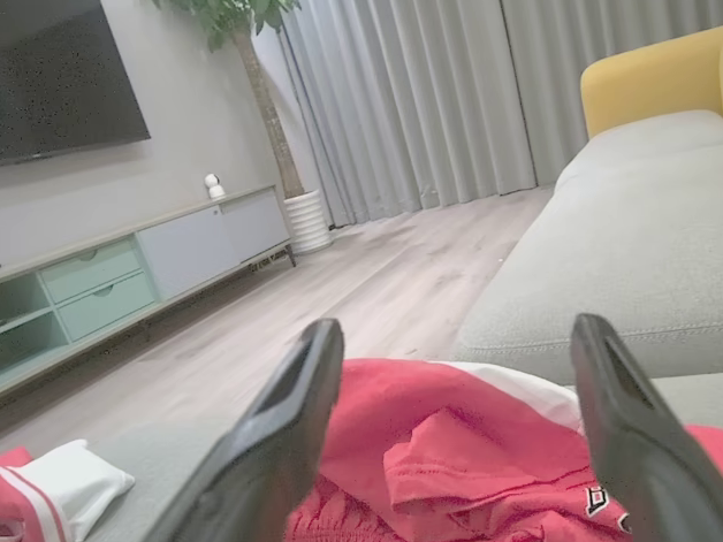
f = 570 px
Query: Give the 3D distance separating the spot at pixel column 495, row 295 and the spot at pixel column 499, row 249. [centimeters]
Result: 172.3 centimeters.
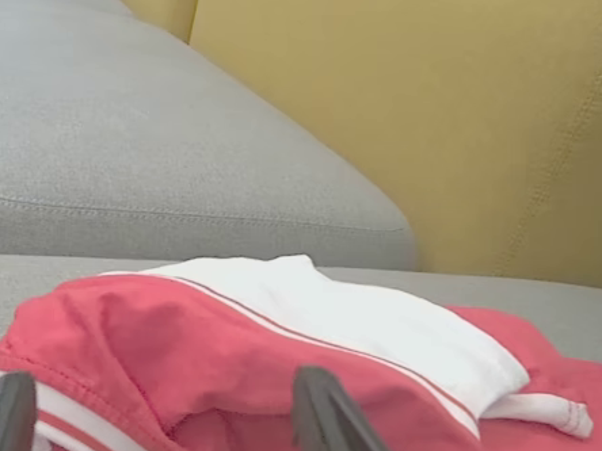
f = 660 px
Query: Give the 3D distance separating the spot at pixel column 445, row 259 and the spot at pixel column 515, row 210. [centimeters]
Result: 9.9 centimeters.
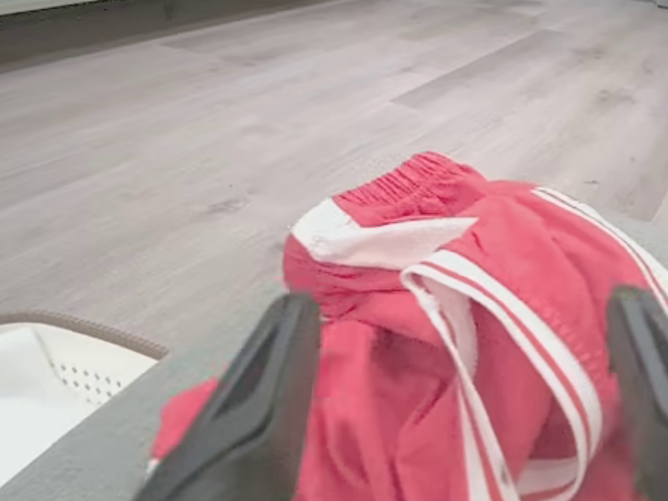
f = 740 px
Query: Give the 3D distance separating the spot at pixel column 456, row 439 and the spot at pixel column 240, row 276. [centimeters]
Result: 92.0 centimeters.
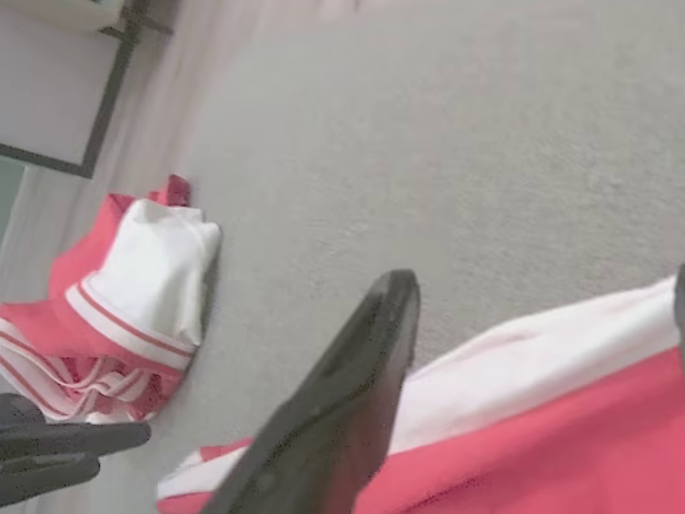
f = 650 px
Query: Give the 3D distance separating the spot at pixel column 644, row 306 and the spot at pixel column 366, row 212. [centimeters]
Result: 19.0 centimeters.
